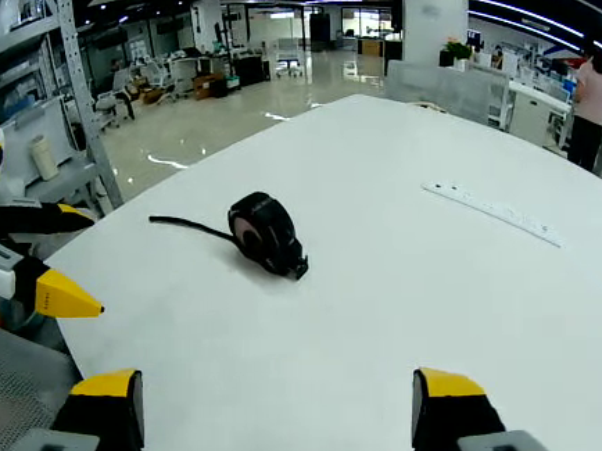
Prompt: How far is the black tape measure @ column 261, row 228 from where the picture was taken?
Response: 0.322 metres.

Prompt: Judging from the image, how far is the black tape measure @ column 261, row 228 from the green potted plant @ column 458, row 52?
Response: 3.800 metres.

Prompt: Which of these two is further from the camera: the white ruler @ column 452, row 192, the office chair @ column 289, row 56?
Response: The office chair.

